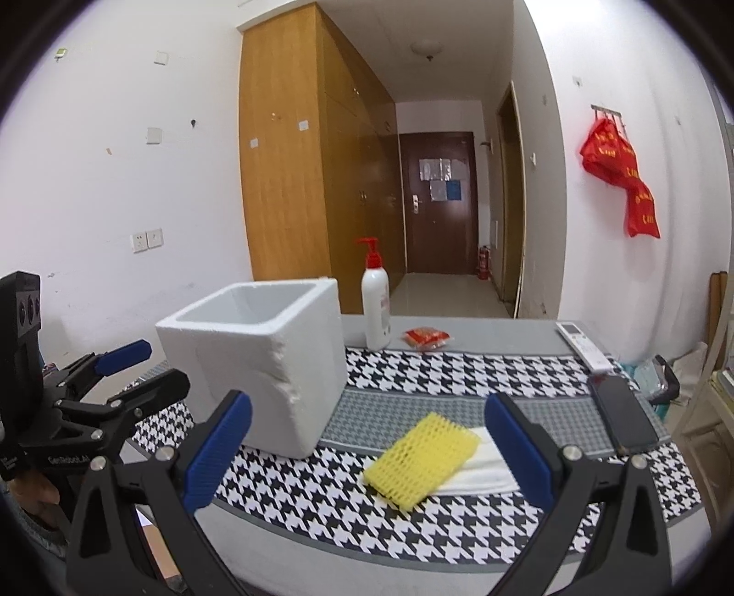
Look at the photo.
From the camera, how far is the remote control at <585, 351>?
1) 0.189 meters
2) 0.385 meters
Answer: 2
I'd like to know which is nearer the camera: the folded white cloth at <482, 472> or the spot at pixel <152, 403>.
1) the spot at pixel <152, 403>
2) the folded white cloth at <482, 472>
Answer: 1
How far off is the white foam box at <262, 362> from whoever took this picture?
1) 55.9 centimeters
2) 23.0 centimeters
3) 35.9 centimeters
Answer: 2
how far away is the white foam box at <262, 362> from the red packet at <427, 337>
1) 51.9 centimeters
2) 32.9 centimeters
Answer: 2
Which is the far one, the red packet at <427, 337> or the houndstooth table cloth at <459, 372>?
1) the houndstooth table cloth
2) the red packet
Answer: 2
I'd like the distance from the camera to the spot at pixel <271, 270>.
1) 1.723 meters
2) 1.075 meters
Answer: 1
